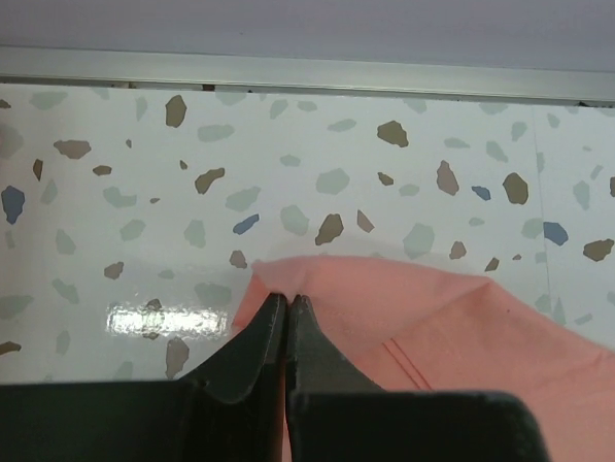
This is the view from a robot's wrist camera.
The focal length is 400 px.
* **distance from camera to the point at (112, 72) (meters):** 0.241
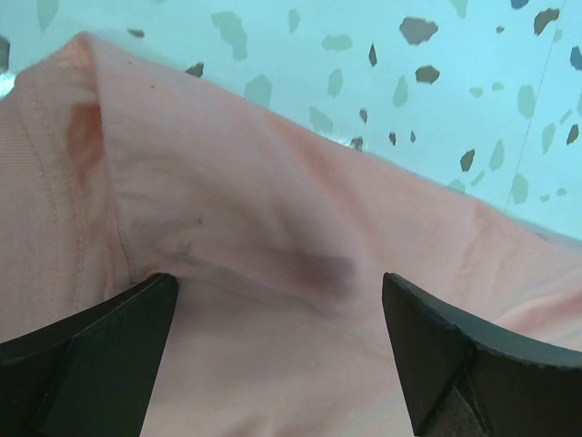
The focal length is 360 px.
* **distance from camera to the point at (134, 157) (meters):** 0.137
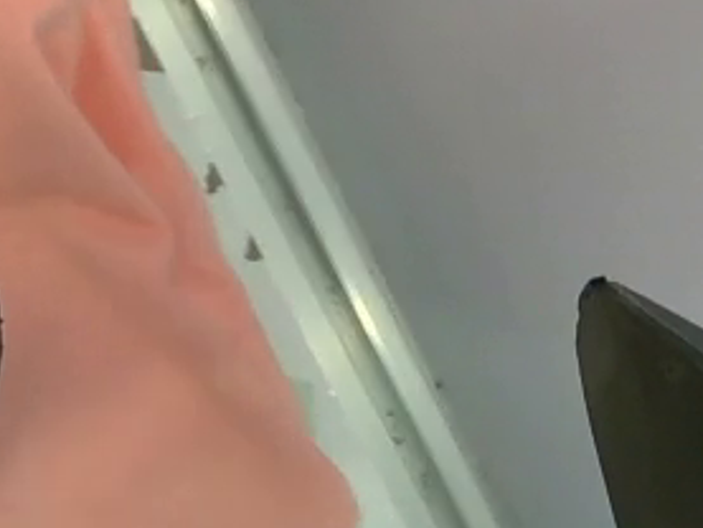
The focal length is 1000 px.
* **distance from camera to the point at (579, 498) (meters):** 0.286
